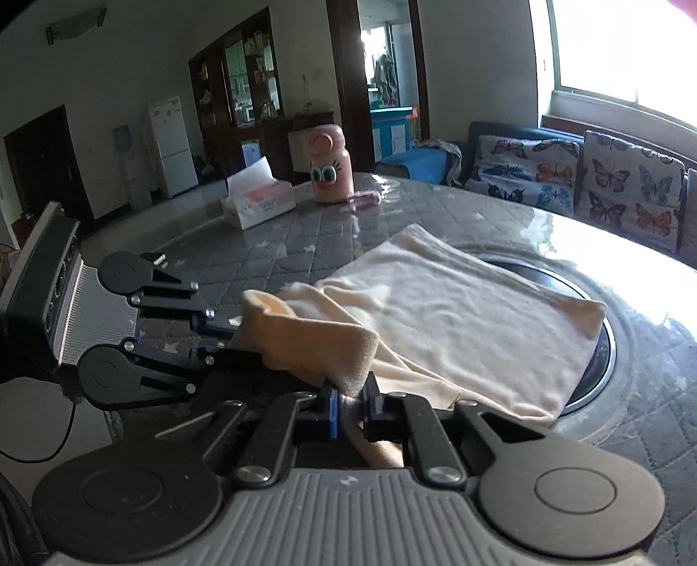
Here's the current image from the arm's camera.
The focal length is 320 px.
Of the point at (111, 122) and the point at (602, 362), the more distant from the viewpoint is the point at (111, 122).
Out of the point at (319, 87) and the point at (471, 39), the one further from the camera is the point at (319, 87).
Of the point at (482, 291) and the point at (491, 134), the one sitting further away is the point at (491, 134).
Relative to the camera, the point at (447, 161) sits at a depth of 1.64 m.
As the crow flies, the point at (319, 87) to the point at (602, 362) is 3.06 m.
distance from the point at (471, 39) to the point at (447, 161) is roughly 0.94 m
